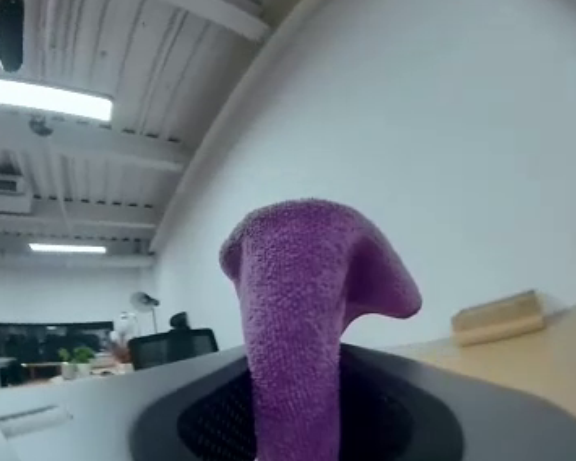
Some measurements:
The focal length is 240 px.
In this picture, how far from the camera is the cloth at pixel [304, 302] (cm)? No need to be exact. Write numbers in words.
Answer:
Seven centimetres
